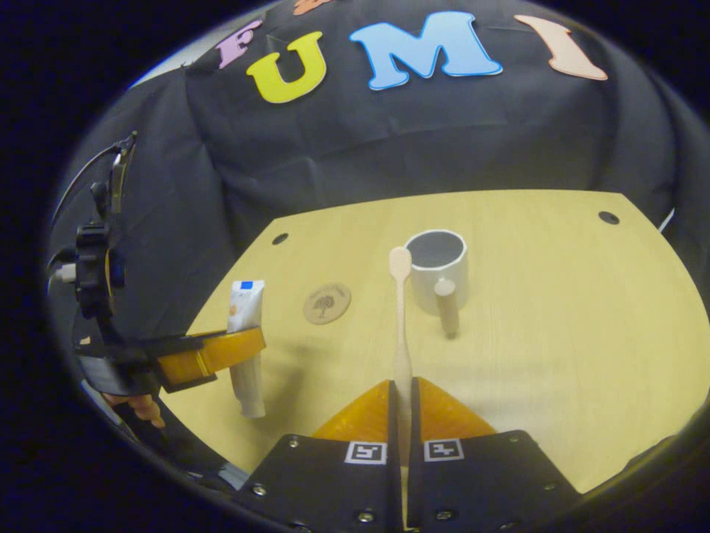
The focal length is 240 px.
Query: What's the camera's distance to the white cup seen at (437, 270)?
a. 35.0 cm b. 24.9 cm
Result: b
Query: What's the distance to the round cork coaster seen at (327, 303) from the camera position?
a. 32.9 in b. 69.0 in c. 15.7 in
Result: c
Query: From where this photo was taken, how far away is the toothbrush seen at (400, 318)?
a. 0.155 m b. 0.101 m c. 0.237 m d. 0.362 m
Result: a
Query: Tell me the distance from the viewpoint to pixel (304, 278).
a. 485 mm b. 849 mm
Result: a
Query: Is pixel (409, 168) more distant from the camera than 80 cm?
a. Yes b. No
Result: b
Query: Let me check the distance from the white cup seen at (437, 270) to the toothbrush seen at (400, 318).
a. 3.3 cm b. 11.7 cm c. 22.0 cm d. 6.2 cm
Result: b
